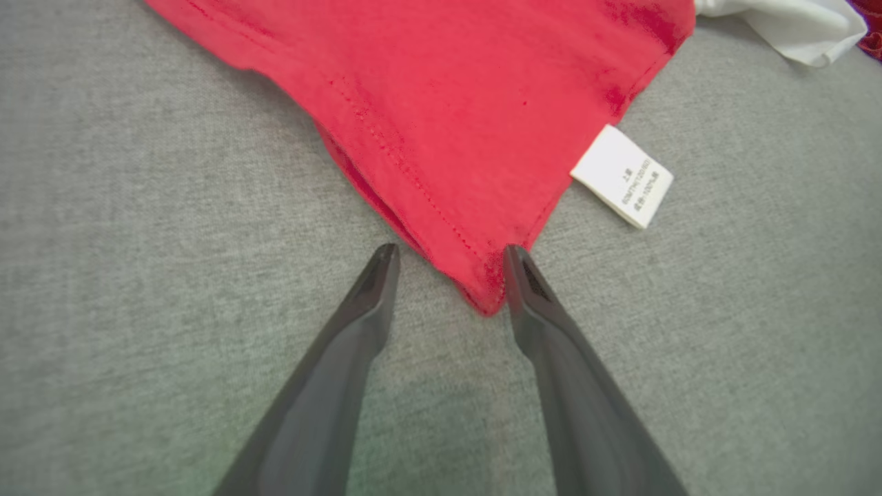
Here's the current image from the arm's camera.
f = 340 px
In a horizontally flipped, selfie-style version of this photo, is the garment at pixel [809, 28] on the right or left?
Left.

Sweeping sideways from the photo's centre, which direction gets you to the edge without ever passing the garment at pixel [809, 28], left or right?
Left.

